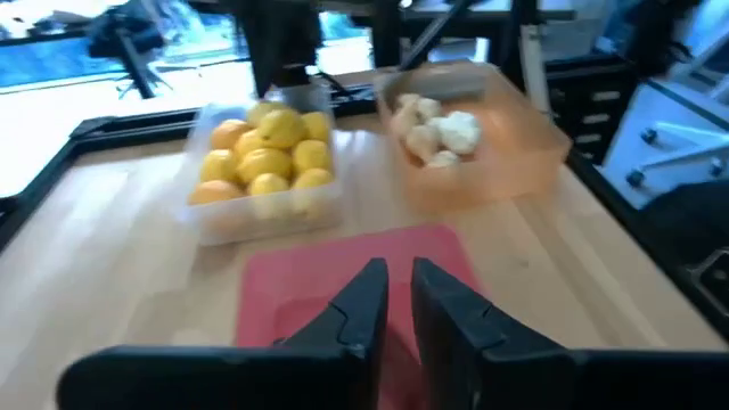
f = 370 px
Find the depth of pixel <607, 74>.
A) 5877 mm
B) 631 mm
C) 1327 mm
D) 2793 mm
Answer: B)
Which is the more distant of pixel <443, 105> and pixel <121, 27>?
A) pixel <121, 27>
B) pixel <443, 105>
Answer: A)
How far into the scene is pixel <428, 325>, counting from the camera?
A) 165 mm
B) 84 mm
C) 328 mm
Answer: B)
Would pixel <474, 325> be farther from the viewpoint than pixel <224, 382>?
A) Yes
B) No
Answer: A)
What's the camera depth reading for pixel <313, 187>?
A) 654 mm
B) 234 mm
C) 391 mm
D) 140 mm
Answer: C)
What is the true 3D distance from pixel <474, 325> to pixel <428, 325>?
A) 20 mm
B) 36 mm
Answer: A)
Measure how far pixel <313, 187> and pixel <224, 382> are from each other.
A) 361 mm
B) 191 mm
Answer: A)
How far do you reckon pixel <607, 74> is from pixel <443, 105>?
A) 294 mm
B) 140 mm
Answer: A)
